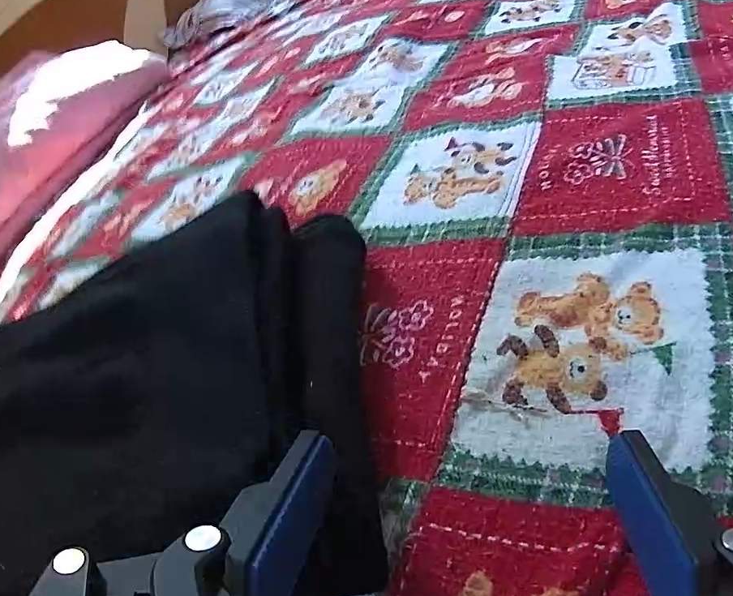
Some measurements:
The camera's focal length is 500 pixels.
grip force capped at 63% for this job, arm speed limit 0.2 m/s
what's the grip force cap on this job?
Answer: 63% grip force
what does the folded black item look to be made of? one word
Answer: Fabric
does pixel (53,247) sit closer to the lens than the spot at (155,398) does
Answer: No.
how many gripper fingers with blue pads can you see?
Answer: There are two gripper fingers with blue pads.
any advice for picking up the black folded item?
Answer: Pinch all the layers together at the folded edge and lift slowly so it doesn't unfold.
How distant is pixel (495,358) from the spot at (155,398) in inches? No need to be exact. Digits only.
Answer: 4
Depth estimate for pixel (673,35), please. Answer in inches. No need to be exact. Digits only.
Answer: 9
Find the depth of pixel (341,2). Answer in inches. No need to be exact. Digits only.
Answer: 26
